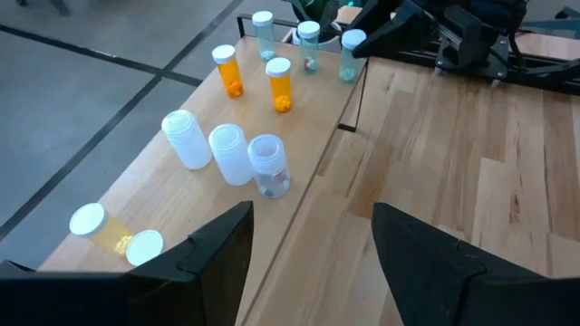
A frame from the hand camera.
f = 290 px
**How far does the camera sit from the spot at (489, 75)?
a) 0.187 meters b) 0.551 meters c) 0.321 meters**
b

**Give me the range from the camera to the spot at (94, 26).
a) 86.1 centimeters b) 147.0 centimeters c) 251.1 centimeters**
c

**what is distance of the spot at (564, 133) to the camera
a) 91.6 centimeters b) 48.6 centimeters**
b

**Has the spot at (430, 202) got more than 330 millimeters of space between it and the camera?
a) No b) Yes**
b

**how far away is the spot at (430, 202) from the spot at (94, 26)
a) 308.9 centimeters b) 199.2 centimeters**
a

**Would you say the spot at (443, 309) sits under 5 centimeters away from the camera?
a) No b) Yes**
a

